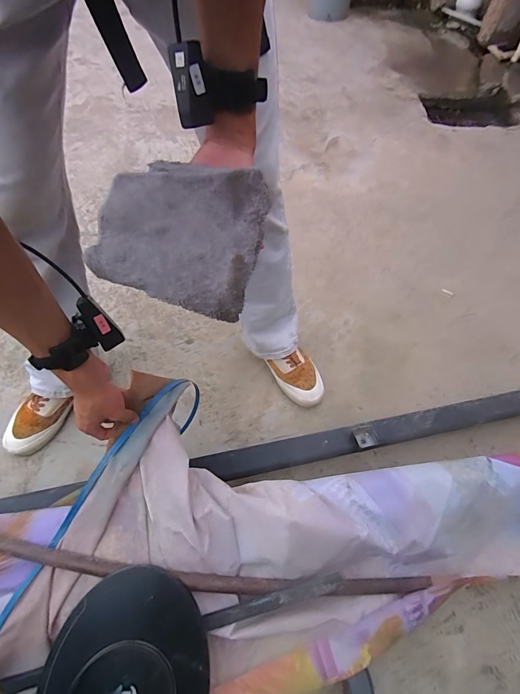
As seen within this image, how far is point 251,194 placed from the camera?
389mm

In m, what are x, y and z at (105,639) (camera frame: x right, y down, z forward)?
(-0.213, 0.403, 0.473)

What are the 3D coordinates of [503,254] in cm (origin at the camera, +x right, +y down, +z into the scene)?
(82.5, -30.9, 119.4)

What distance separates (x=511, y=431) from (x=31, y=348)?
944 mm

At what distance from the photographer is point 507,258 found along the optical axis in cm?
117.8

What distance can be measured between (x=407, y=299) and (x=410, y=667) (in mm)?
841

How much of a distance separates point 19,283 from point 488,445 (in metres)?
0.90

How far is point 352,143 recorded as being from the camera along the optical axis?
156.0 cm

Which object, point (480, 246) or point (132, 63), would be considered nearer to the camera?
point (132, 63)

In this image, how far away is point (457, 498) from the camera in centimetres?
53.5

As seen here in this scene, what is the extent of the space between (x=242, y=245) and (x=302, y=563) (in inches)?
18.60

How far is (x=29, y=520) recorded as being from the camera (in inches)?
22.32

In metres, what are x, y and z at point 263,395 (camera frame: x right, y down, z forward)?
(0.009, 0.120, 0.857)

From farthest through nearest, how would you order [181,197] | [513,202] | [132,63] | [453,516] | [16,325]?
[513,202] → [453,516] → [132,63] → [181,197] → [16,325]

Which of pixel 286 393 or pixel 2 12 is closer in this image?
pixel 2 12

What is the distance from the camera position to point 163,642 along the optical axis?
0.48m

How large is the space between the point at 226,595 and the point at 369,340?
27.13 inches

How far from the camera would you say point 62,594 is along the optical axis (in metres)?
0.52

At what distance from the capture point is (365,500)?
0.54m

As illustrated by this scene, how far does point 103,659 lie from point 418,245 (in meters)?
1.27

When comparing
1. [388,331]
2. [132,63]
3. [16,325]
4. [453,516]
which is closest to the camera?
[16,325]

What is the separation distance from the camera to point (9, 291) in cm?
34.9

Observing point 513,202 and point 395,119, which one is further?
point 395,119
